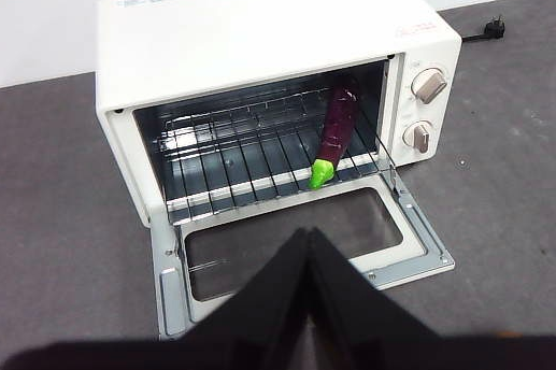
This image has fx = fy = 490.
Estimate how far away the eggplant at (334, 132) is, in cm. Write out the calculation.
Real span ≈ 3.1 cm
Edge pixels: (323, 130), (350, 137)
Span in the image = √((350 - 323)² + (137 - 130)²) = 28 px
Depth = focal length · real span / span in the image = 490 · 3.1 / 28 = 54.2 cm
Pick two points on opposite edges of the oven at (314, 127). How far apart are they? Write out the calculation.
Real span ≈ 35.2 cm
Edge pixels: (122, 172), (447, 97)
Span in the image = √((447 - 122)² + (172 - 97)²) = 334 px
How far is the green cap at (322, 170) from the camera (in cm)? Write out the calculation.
Real span ≈ 3.0 cm
Edge pixels: (319, 188), (324, 160)
Span in the image = √((324 - 319)² + (188 - 160)²) = 28 px
Depth = focal length · real span / span in the image = 490 · 3.0 / 28 = 52.5 cm
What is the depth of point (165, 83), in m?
0.443
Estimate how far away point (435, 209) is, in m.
0.597
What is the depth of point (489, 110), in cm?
72.7
